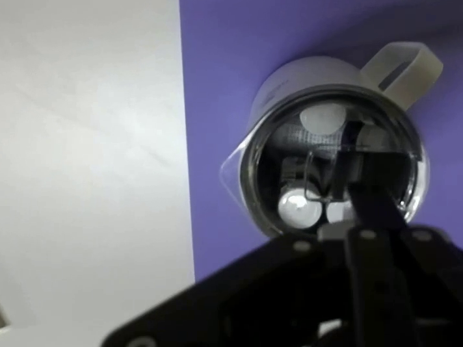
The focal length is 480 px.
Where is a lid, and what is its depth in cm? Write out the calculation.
Location: (322, 143)
Edges: (220, 178), (420, 142)
Size in pixels = √((420 − 220)² + (178 − 142)²) = 203 px
Physical size ≈ 8.9 cm
Distance = focal length × physical size ÷ size in pixels = 480 × 8.9 ÷ 203 = 21.0 cm
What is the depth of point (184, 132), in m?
0.31
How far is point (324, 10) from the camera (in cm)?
28.2
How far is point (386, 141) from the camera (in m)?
0.22
